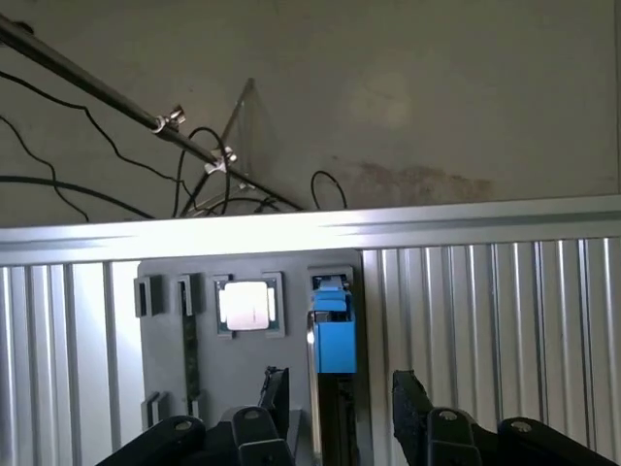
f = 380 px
Operator: 6.2 in — is the spot at (x=110, y=231) closer than that to the camera?
A. No
B. Yes
Robot: A. No
Operator: 30 in — is the spot at (x=449, y=210) closer than that to the camera?
A. Yes
B. No
Robot: A. Yes
Operator: 80 in — is the spot at (x=577, y=85) closer than that to the camera?
A. No
B. Yes
Robot: B. Yes
Operator: 5.8 in — is the spot at (x=468, y=287) closer than that to the camera?
A. No
B. Yes
Robot: A. No
Operator: 50 in — is the spot at (x=194, y=196) closer than that to the camera?
A. No
B. Yes
Robot: B. Yes
Operator: 60 in — is the spot at (x=471, y=128) closer than that to the camera?
A. No
B. Yes
Robot: B. Yes
Operator: Tell me how far into the scene the spot at (x=442, y=419) sits, measured from the camera.
A. 3.7 in
B. 7.2 in
Robot: A. 3.7 in
